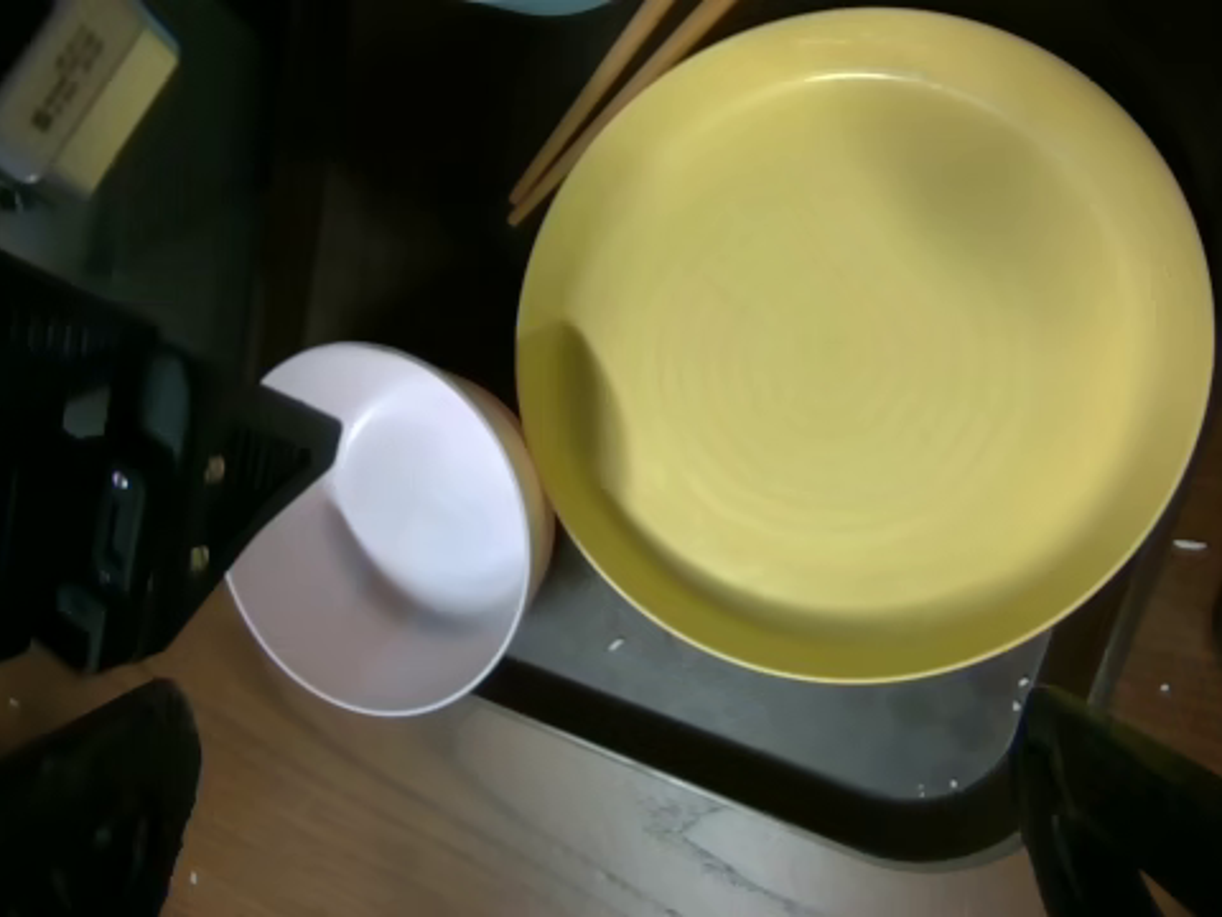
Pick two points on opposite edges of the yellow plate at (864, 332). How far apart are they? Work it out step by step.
True size ≈ 18.6 cm
Edge pixels: (518, 346), (1213, 346)
Size in the image = 1213 - 518 = 695 px
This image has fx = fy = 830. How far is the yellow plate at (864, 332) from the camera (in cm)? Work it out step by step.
Distance from the camera = focal length · true size / size in the image = 830 · 18.6 / 695 = 22.2 cm
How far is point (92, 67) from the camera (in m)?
0.149
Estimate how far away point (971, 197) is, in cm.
22.8
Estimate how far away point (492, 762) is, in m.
0.313
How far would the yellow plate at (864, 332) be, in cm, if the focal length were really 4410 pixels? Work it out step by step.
Distance from the camera = focal length · true size / size in the image = 4410 · 18.6 / 695 = 118.0 cm
